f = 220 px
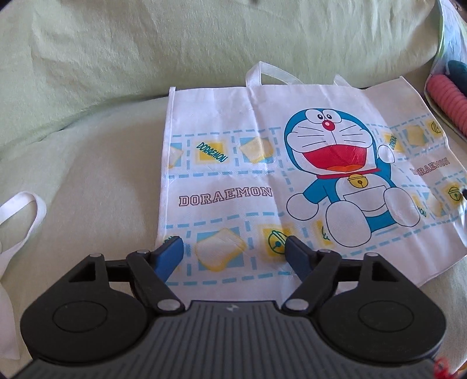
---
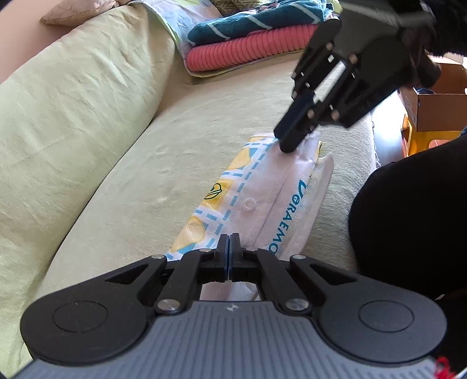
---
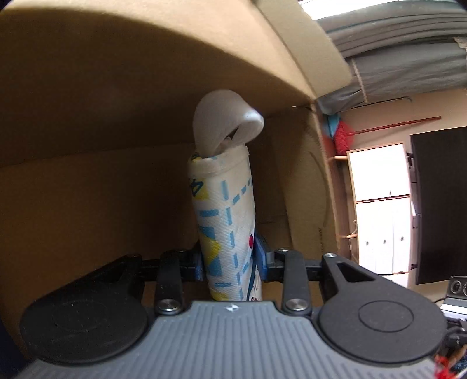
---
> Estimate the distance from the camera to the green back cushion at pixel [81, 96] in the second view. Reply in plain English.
Judging by eye, the green back cushion at pixel [81, 96] in the second view is 39.7 cm from the camera.
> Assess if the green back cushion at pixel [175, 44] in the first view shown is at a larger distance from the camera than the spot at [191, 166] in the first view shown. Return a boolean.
true
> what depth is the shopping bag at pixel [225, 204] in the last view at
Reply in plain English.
The picture puts the shopping bag at pixel [225, 204] in the last view at a depth of 10.6 cm.
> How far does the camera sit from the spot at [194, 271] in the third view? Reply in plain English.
The spot at [194, 271] in the third view has a depth from the camera of 10.4 cm.
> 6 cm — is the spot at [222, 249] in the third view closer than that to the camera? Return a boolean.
false
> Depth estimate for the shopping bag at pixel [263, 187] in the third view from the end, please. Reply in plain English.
From where the picture was taken, the shopping bag at pixel [263, 187] in the third view from the end is about 19.5 cm away.
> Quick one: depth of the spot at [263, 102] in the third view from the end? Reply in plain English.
Along the camera's viewing axis, the spot at [263, 102] in the third view from the end is 26.3 cm out.
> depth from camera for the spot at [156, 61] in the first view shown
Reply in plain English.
The depth at the spot at [156, 61] in the first view shown is 34.3 cm.
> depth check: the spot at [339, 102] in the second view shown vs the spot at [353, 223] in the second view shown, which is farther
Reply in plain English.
Between the spot at [339, 102] in the second view shown and the spot at [353, 223] in the second view shown, the object deeper in the scene is the spot at [353, 223] in the second view shown.
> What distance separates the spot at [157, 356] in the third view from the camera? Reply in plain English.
The distance from the camera to the spot at [157, 356] in the third view is 3.9 cm.
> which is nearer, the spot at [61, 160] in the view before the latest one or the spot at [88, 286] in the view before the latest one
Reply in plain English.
Weighing the spot at [61, 160] in the view before the latest one against the spot at [88, 286] in the view before the latest one for camera distance, the nearer is the spot at [88, 286] in the view before the latest one.
